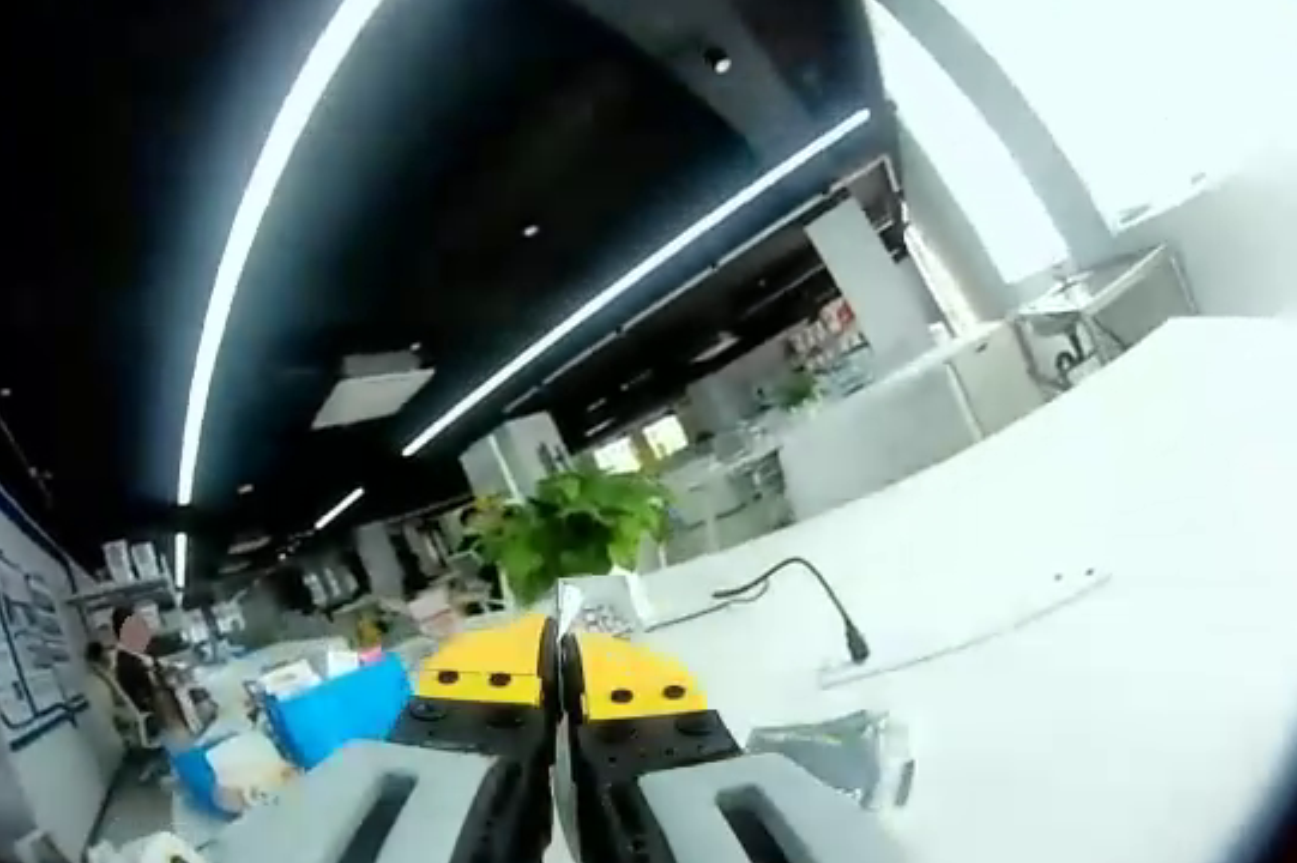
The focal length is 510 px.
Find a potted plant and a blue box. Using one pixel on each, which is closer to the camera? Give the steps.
Potted plant: pixel (569, 509), depth ~ 81.0 cm
Blue box: pixel (327, 713), depth ~ 51.9 cm
Compare the depths: 51.9 < 81.0
Closer: blue box
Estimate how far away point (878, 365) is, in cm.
457.1
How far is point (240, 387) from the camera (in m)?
3.317
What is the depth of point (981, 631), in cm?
28.1
